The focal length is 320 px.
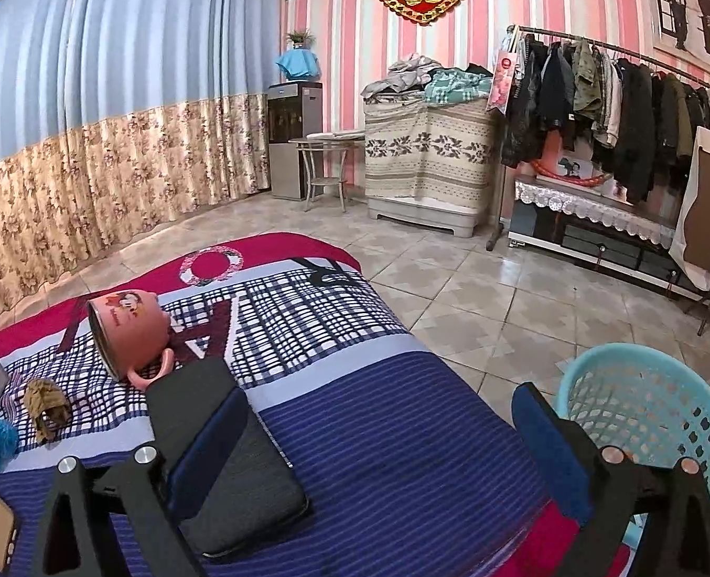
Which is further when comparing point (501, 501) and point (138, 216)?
point (138, 216)

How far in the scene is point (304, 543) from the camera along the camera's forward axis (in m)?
0.140

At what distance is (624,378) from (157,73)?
2805 millimetres

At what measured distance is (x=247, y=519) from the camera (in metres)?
0.140

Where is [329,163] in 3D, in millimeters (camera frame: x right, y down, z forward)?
(-217, -994, 2458)

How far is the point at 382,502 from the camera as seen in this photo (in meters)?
0.163

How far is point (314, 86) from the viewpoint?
2.325 m

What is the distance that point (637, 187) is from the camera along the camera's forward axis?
3.624 feet

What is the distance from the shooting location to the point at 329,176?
8.289 ft

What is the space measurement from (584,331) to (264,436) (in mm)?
1315

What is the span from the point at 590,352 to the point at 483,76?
6.051ft

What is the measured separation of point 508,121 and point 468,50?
82.3 cm

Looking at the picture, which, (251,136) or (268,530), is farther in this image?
(251,136)

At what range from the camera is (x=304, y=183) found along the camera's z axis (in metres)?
2.612

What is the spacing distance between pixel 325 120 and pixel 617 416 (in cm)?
284.0

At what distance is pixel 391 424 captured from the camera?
0.693 feet

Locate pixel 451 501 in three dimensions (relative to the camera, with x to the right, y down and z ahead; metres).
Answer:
(0.056, 0.129, 0.158)

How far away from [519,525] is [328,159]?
2584mm

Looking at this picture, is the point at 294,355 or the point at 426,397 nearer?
the point at 426,397

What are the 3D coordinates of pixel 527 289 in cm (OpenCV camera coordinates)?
(79.3, 0.2, 135.0)

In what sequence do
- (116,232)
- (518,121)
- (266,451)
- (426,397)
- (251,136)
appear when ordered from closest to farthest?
(266,451)
(426,397)
(518,121)
(116,232)
(251,136)

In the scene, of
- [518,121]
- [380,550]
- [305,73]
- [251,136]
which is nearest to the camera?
[380,550]

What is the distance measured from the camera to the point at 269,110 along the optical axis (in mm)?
2446
